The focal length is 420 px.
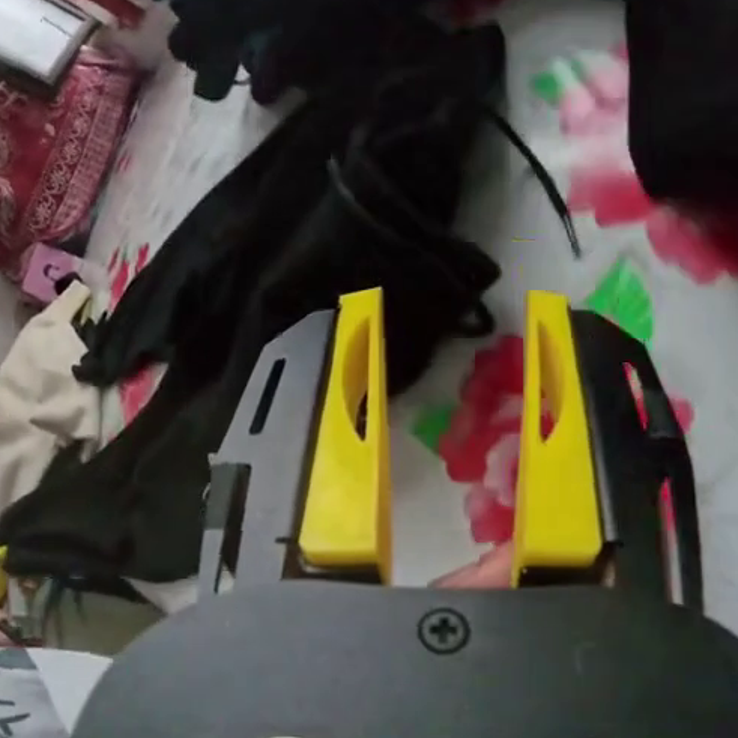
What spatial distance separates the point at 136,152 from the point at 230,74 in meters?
0.972

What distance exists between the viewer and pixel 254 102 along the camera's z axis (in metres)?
0.522

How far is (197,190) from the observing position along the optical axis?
58.3 centimetres

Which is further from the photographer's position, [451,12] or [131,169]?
[131,169]

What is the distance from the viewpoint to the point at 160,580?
1.427 feet

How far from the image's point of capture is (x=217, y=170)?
543 millimetres

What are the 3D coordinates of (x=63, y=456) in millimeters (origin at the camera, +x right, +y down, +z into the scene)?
(-653, 202, 785)

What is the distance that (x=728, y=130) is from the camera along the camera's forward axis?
0.335 ft

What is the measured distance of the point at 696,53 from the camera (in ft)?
0.352

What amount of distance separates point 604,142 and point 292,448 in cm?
22.4

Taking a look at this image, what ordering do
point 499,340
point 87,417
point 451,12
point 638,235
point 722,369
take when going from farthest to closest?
point 87,417 > point 451,12 > point 499,340 > point 638,235 > point 722,369

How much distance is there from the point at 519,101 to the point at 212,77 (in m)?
0.397

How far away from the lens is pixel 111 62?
1353 mm

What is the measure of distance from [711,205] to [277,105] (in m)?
0.496

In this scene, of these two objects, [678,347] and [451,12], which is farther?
[451,12]

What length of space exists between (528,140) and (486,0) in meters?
0.181

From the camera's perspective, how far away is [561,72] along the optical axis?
208 millimetres

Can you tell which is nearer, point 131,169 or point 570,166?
point 570,166

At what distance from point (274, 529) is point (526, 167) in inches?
9.11

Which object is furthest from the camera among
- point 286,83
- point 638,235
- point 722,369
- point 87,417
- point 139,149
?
point 139,149

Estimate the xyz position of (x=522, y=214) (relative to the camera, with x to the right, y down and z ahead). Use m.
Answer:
(0.085, -0.086, 0.215)

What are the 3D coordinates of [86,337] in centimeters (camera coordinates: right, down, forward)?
(-65.6, -5.2, 87.2)

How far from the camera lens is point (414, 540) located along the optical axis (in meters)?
0.228
